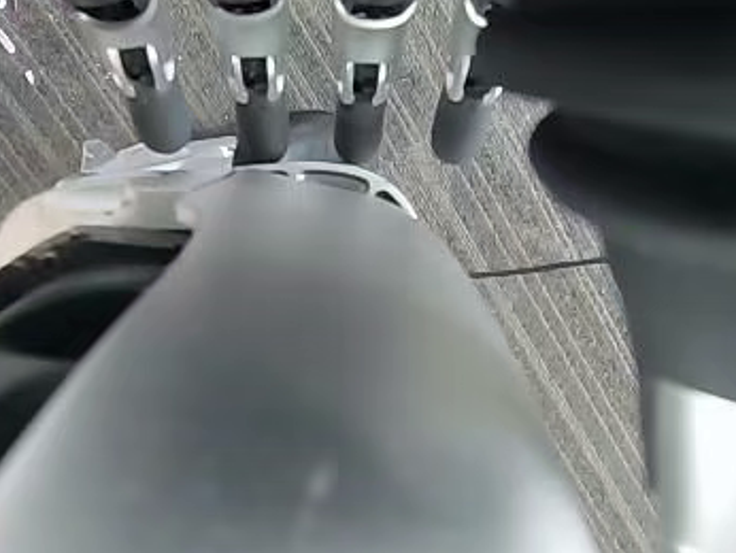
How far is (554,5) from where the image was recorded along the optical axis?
0.06m

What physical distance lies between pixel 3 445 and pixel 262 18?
0.12m

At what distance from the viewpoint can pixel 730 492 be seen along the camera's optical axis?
7.2 centimetres

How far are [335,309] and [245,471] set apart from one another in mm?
38

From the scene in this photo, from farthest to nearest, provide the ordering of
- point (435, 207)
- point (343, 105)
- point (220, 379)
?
1. point (435, 207)
2. point (343, 105)
3. point (220, 379)

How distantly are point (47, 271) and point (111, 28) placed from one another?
6.0 centimetres

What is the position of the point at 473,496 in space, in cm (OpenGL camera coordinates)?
(1.3, -2.7, -8.1)

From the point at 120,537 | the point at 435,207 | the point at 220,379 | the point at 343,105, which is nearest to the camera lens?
the point at 120,537

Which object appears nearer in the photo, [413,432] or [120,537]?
[120,537]

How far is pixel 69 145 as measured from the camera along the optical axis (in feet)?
2.40

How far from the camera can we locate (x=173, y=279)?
0.365 feet

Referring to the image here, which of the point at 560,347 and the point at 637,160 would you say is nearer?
the point at 637,160

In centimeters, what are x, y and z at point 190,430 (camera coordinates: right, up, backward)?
(-2.0, -1.8, -7.6)

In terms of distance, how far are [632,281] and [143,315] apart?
2.64 inches

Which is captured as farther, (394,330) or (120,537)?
(394,330)

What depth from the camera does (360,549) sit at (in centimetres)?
6.7

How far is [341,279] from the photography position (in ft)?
0.38

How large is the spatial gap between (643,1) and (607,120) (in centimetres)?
1.3

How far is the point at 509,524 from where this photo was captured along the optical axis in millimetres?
79

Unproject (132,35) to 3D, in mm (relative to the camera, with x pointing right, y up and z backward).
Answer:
(-51, 52, -145)

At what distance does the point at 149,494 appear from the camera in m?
0.07

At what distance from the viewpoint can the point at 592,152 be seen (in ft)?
0.23
